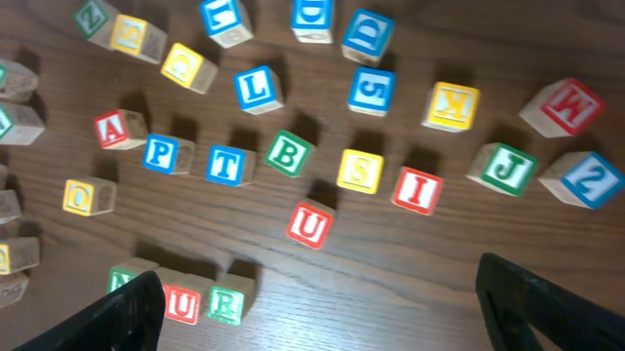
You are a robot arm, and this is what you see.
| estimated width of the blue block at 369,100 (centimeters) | 3 |
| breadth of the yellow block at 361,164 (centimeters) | 3 |
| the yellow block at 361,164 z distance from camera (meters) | 0.24 |
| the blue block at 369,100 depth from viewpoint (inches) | 9 |
